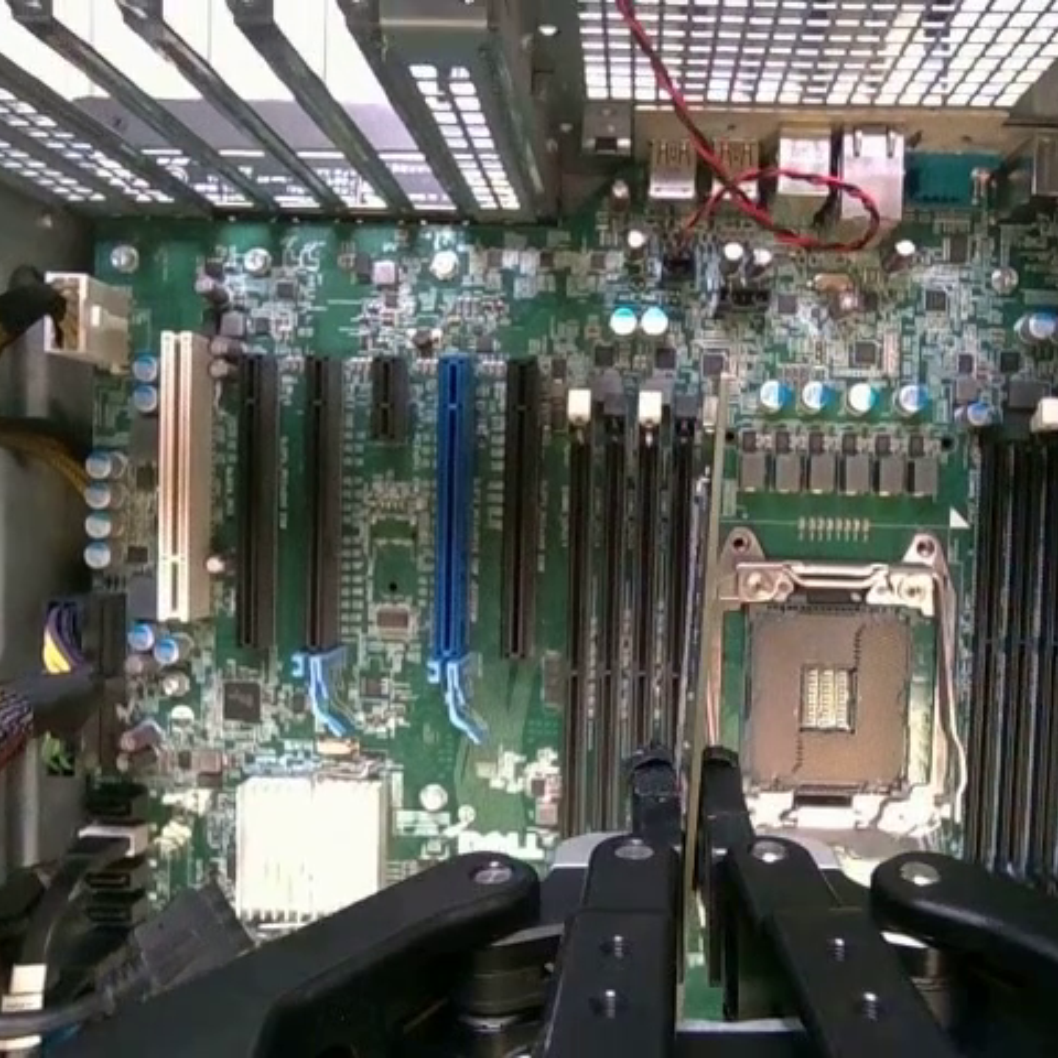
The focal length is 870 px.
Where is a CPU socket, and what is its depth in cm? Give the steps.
Pixel: (825, 695)
Edge pixels: (834, 562), (848, 831)
Size in the image = √((848 − 834)² + (831 − 562)²) = 269 px
Physical size ≈ 8.3 cm
Distance from the camera = focal length × physical size / size in the image = 870 × 8.3 / 269 = 26.8 cm
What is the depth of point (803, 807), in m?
0.27
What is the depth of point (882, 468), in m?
0.26
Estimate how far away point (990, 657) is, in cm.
26.2
